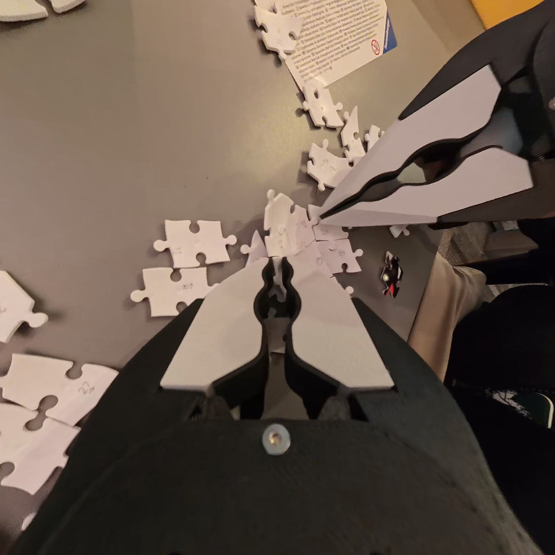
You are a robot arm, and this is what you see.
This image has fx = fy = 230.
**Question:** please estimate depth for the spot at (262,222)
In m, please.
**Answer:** The depth is 0.149 metres.

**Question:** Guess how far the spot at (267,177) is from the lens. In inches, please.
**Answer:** Its depth is about 5.9 inches.

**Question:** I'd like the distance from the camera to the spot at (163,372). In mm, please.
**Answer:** About 66 millimetres from the camera.

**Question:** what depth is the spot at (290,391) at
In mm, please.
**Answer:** Around 156 millimetres.

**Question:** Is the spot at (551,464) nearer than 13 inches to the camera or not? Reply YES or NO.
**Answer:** YES

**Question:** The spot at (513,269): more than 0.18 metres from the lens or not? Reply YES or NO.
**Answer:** YES

